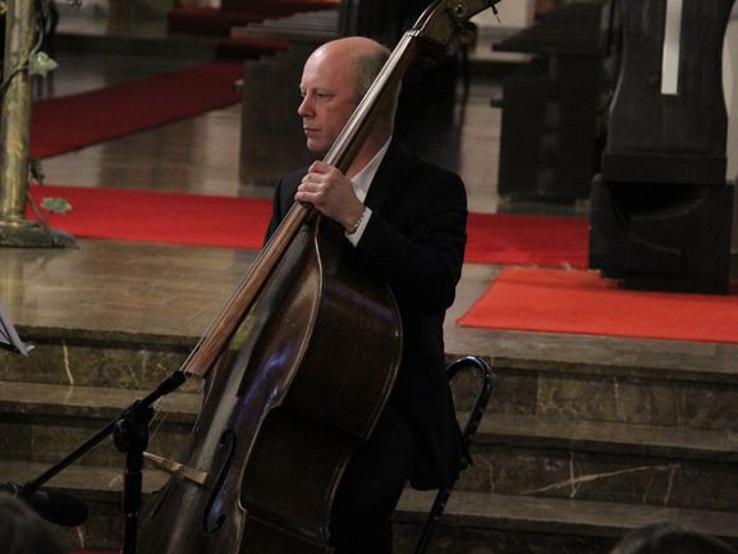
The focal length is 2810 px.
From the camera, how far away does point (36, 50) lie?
10860mm

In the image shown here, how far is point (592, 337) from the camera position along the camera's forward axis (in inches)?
356

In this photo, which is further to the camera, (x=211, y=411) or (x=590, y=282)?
(x=590, y=282)

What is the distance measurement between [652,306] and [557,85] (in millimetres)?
4932

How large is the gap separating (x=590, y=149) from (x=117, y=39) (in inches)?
618

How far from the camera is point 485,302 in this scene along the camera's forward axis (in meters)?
9.86

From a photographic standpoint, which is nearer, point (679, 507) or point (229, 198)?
point (679, 507)

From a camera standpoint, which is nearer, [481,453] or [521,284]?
[481,453]

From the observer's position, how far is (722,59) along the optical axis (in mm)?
10381

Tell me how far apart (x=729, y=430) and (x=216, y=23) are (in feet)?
76.4

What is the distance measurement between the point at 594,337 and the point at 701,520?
1.21 meters

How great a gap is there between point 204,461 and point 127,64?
21.6 metres

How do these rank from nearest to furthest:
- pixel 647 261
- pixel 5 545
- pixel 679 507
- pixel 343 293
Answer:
pixel 5 545, pixel 343 293, pixel 679 507, pixel 647 261

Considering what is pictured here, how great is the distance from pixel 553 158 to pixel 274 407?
30.0 ft

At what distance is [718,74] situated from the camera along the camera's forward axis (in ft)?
33.6

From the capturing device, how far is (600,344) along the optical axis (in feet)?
29.0

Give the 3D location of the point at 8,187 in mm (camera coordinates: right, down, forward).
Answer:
(-1406, -349, 10970)

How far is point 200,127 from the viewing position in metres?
18.9

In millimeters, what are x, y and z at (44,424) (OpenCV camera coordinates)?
(-971, 440, 8406)

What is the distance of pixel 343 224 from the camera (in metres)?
5.81

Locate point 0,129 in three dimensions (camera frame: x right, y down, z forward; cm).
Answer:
(-144, -58, 1100)

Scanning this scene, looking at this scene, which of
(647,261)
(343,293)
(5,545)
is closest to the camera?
(5,545)

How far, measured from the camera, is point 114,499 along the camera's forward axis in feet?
26.4
